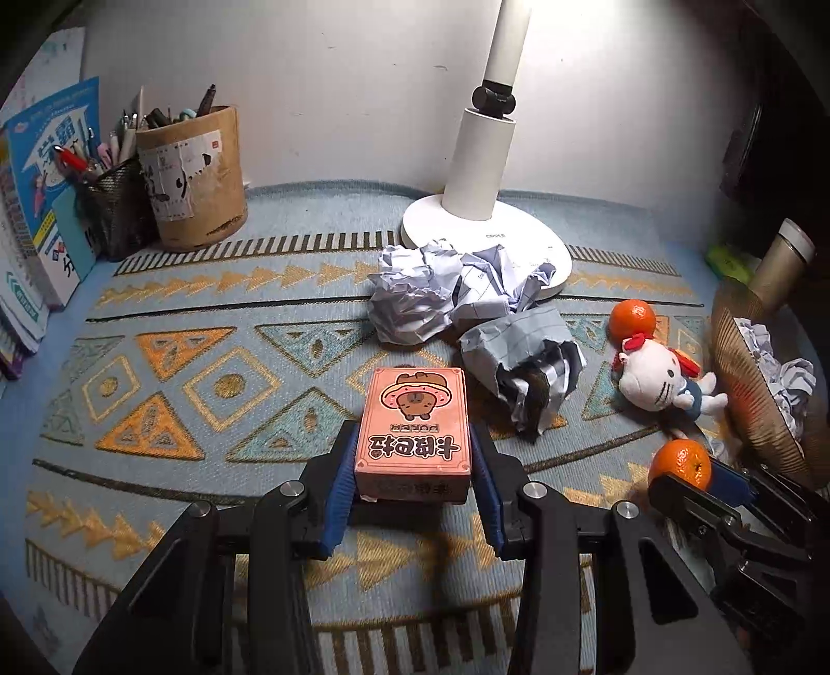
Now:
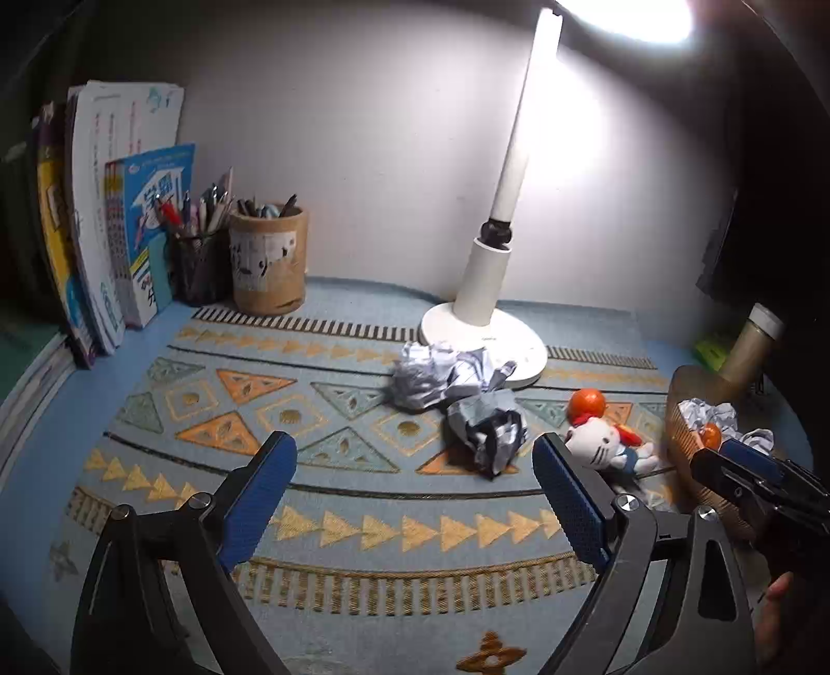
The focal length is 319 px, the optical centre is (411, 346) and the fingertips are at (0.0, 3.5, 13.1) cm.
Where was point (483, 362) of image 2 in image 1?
[500, 266]
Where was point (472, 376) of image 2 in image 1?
[488, 288]
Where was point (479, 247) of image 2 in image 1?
[473, 119]
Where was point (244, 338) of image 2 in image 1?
[170, 283]
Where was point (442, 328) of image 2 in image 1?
[432, 226]
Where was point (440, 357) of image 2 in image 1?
[439, 263]
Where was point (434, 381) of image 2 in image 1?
[436, 301]
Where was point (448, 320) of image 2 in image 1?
[437, 215]
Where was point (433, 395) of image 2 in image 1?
[434, 321]
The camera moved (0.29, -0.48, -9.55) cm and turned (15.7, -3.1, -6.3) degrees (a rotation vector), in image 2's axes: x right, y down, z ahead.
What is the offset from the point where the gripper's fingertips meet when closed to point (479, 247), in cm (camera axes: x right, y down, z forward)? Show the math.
Match in image 1: (473, 119)
Lens distortion: too large to triangulate
Estimated depth ≈ 33.7 cm
Right of the camera ≈ 7.5 cm
Down from the camera ≈ -10.9 cm
From the fingertips = (right, down, depth) - fingertips = (7.5, -10.9, 33.7) - (0.0, 3.5, 13.1) = (7.5, -14.4, 20.6) cm
Between the fingers? no
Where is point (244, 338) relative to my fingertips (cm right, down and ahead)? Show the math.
Match in image 1: (170, 283)
Lens distortion: too large to triangulate
Estimated depth ≈ 31.6 cm
Right of the camera ≈ -18.3 cm
Down from the camera ≈ -0.9 cm
From the fingertips = (right, down, depth) - fingertips = (-18.3, -0.9, 31.6) - (0.0, 3.5, 13.1) = (-18.3, -4.4, 18.5) cm
Between the fingers? no
